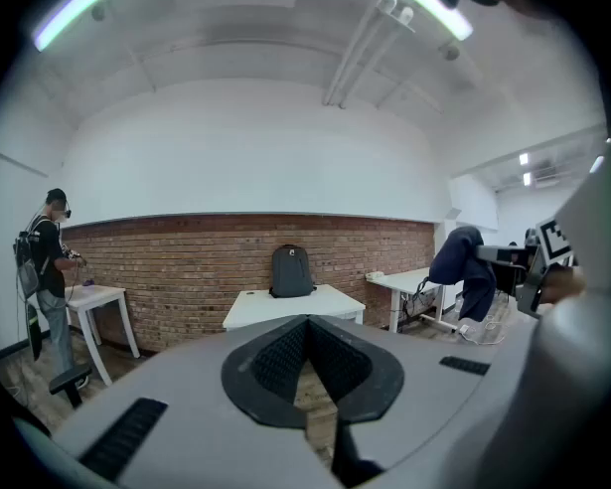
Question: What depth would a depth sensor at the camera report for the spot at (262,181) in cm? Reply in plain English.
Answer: The camera is 112.0 cm from the spot at (262,181).

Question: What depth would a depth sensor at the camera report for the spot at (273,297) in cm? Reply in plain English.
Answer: The camera is 103.1 cm from the spot at (273,297).

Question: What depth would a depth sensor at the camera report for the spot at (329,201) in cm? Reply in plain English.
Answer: The camera is 126.7 cm from the spot at (329,201).

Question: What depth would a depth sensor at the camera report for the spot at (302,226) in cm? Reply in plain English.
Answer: The camera is 135.6 cm from the spot at (302,226).

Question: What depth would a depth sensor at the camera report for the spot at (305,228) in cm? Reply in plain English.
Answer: The camera is 136.2 cm from the spot at (305,228).

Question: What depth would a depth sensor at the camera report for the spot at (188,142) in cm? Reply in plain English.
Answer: The camera is 95.0 cm from the spot at (188,142).

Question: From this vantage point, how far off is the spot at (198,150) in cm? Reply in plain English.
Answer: Estimated at 97.8 cm.

